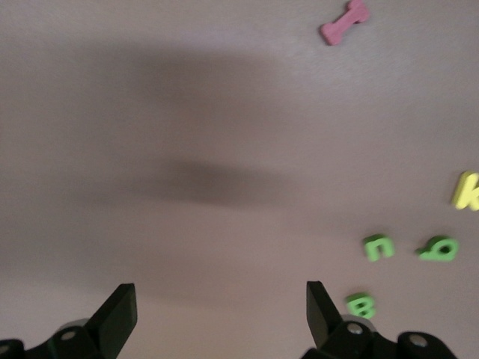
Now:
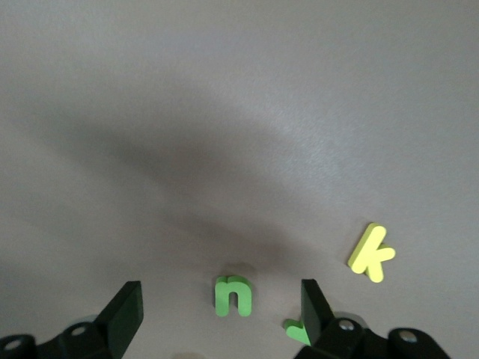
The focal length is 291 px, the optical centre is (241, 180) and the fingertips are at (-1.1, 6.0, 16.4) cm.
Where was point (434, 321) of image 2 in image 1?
out of view
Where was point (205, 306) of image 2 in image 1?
[360, 257]
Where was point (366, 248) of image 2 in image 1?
[464, 190]
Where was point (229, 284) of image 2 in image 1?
[375, 241]
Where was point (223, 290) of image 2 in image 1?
[372, 246]
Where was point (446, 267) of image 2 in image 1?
out of view
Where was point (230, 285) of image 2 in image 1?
[376, 241]
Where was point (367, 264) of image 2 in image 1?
[467, 201]
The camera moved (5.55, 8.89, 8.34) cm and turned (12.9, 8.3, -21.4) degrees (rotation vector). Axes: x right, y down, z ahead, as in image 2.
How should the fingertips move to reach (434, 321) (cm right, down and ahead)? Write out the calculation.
In image 1: out of view, so can't triangulate
Depth by eye ≈ 19.2 cm
Right of the camera ≈ 12.9 cm
Down from the camera ≈ 9.5 cm
From the fingertips = (right, down, depth) - fingertips = (12.9, 9.5, 19.2) - (-1.1, 6.0, 16.4) = (14.0, 3.5, 2.8) cm
Is that point where the fingertips would close? no
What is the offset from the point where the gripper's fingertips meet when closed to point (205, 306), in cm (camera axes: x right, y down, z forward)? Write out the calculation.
In image 1: (360, 257)
Lens distortion: small
Without the rotation = (360, 257) rotated by (-12.9, -8.3, 21.4) degrees = (273, 361)
Parallax in x = 273 - 205 = 68 px
Pixels from centre = 273 - 241 = 32 px
Depth = (focal length · move right - pixels from centre · move ahead) / parallax = (291 · 5.55 - 32 · 8.34) / 68 = (1615.05 - 266.88) / 68 = 1348.17 / 68 = 19.8 cm
Right of the camera = (x - centre x) · depth / focal length = (205 - 241) · 19.8 / 291 = -2.4 cm
Down from the camera = (y - centre y) · depth / focal length = (306 - 180) · 19.8 / 291 = 8.6 cm
From the fingertips = (right, down, depth) - fingertips = (-2.4, 8.6, 19.8) - (-1.1, 6.0, 16.4) = (-1.3, 2.6, 3.4) cm
Is that point where the fingertips would close? no
